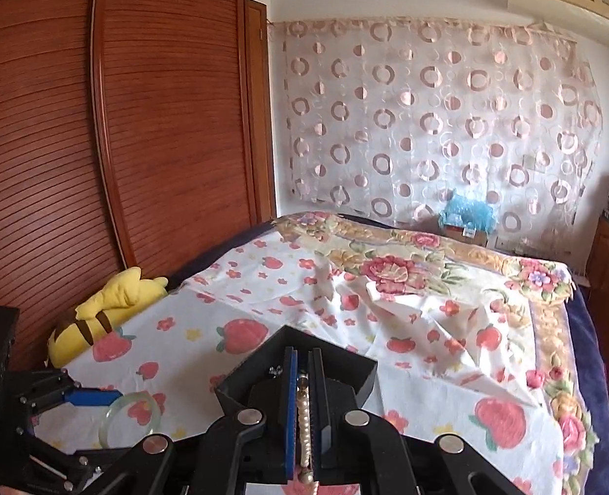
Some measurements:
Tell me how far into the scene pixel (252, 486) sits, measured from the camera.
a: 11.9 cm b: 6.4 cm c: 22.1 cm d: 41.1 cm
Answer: c
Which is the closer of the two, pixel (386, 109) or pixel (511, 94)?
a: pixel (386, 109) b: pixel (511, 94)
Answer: b
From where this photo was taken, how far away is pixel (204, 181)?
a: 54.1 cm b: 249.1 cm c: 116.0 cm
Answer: c
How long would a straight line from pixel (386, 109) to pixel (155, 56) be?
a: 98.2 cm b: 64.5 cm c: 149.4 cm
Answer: c
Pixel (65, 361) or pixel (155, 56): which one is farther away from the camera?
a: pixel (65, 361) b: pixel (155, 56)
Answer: b
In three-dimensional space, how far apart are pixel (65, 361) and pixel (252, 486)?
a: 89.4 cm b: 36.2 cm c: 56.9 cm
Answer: c
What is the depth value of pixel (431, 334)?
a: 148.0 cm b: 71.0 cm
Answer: b
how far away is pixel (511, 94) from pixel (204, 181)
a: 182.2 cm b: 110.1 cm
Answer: a
